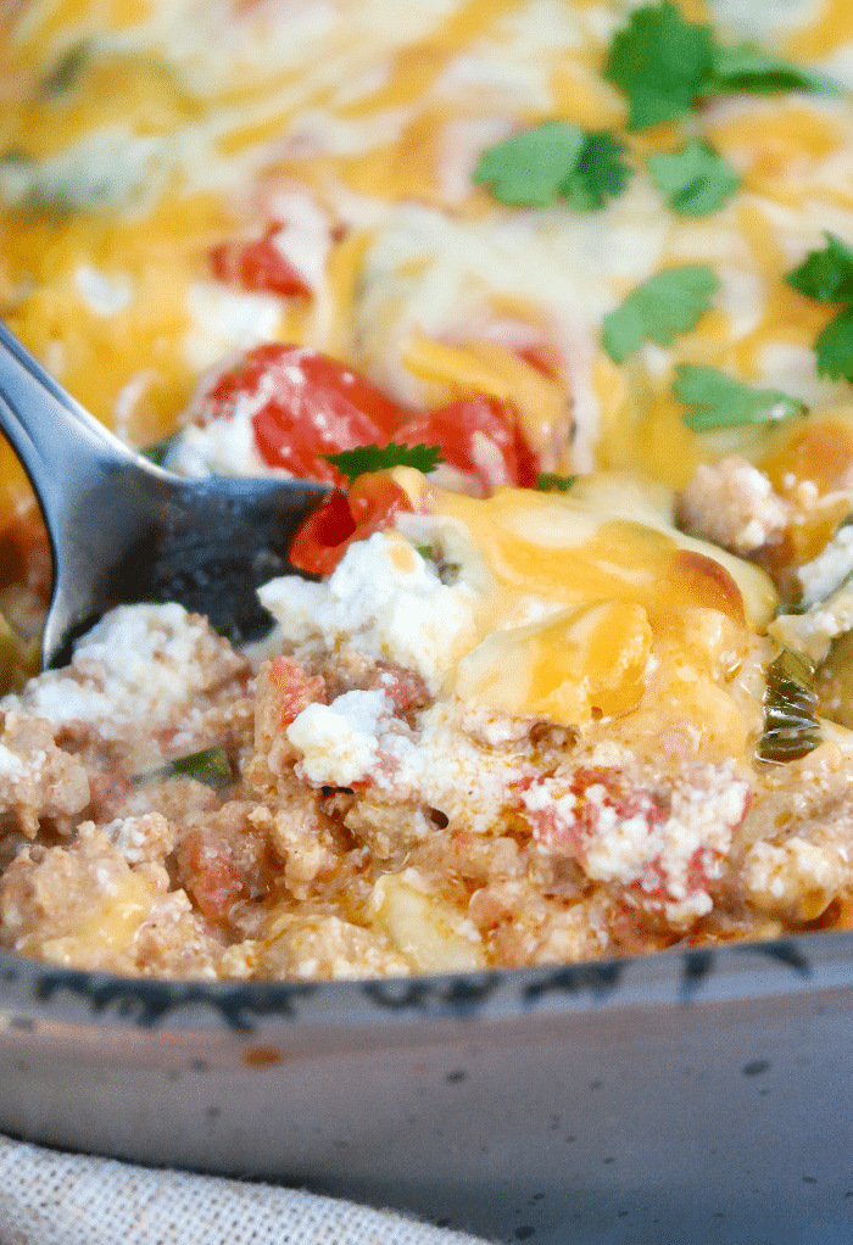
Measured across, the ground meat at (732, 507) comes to 0.014m.
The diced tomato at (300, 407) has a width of 0.018m.
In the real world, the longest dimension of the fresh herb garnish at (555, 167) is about 0.024m.
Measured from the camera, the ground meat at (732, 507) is 0.244m away.
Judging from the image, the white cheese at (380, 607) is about 0.026m long.
